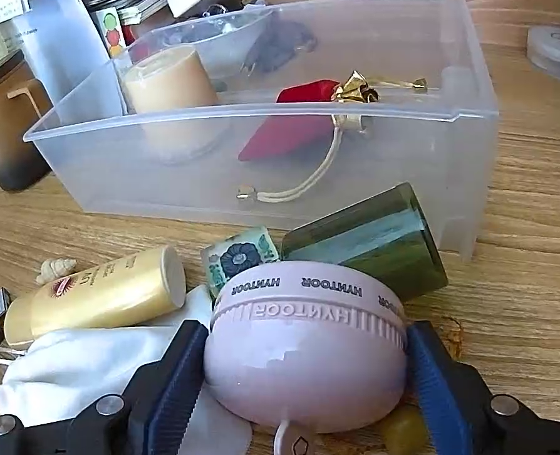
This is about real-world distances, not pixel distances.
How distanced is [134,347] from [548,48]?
354mm

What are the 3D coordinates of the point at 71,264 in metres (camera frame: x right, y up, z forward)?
(-0.123, -0.021, 0.203)

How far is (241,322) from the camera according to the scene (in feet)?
0.317

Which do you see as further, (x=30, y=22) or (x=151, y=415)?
(x=30, y=22)

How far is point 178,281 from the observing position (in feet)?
0.569

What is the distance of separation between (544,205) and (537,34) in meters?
0.199

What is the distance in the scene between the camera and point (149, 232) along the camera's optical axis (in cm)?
22.3

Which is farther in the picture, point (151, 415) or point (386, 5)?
point (386, 5)

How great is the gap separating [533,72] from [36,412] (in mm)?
391

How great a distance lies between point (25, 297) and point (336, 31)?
260 millimetres

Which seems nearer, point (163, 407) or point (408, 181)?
point (163, 407)

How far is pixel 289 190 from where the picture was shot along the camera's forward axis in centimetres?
17.1

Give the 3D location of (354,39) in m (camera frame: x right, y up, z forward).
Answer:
(0.052, 0.135, 0.250)

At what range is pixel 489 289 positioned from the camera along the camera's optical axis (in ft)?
0.483

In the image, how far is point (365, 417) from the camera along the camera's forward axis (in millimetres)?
96

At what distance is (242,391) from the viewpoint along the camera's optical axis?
0.307ft

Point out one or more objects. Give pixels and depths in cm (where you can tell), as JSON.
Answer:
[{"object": "clear plastic bin", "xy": [248, 175]}, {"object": "candle", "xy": [170, 93], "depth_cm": 22.9}, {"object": "white drawstring pouch", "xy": [91, 363], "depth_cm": 11.2}, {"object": "red pouch", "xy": [292, 125], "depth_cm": 13.9}, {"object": "green bottle", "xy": [367, 237], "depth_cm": 12.6}]

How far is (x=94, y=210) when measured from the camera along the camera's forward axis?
24.8cm
